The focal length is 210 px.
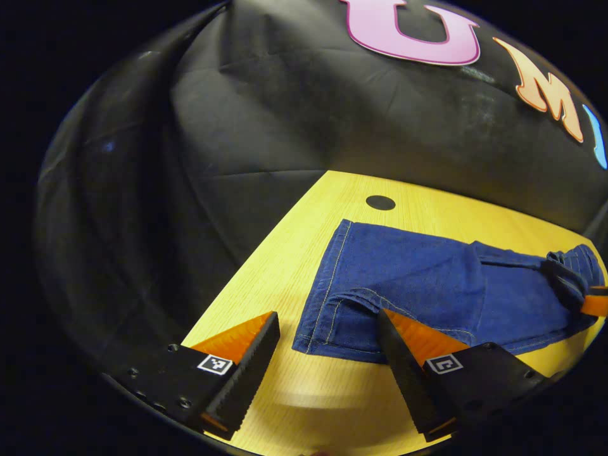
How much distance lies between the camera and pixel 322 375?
110 millimetres

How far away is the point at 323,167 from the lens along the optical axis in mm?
454

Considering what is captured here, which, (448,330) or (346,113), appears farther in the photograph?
(346,113)

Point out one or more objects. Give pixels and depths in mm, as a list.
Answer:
- black cloth wall (304,114): 374 mm
- yellow wooden table (279,266): 219 mm

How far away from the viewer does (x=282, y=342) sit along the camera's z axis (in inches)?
5.43

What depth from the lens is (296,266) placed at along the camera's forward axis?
0.218 metres

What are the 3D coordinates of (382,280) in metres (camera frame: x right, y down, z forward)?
(0.078, 0.060, 0.185)

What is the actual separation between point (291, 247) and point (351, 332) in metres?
0.137

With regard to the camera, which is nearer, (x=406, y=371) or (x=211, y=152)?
(x=406, y=371)

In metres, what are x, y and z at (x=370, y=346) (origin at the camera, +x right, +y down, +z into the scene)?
(0.047, 0.102, 0.122)

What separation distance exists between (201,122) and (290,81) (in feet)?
0.788

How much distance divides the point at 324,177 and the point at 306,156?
7.1 centimetres

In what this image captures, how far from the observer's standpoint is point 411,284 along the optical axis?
0.174 meters

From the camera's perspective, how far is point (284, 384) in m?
0.105

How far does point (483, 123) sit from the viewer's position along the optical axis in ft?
0.745

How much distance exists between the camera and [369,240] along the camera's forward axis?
24.3 centimetres

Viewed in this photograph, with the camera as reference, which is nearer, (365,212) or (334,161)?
(365,212)

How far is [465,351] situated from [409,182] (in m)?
0.438
